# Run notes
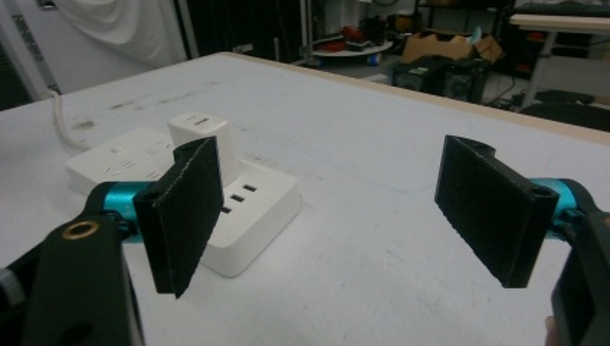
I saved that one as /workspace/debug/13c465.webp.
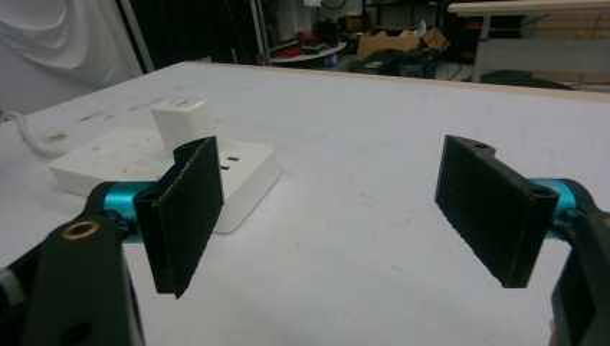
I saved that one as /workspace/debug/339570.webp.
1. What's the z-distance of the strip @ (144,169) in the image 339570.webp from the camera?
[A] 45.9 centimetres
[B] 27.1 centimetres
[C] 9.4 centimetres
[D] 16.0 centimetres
[B] 27.1 centimetres
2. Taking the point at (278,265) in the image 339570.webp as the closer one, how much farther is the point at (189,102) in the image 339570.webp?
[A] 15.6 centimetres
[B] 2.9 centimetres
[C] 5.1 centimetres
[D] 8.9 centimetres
[C] 5.1 centimetres
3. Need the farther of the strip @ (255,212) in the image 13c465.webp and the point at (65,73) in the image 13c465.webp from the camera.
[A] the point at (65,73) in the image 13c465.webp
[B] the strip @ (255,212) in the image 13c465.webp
[A] the point at (65,73) in the image 13c465.webp
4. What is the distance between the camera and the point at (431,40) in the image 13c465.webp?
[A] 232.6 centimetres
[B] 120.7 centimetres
[A] 232.6 centimetres
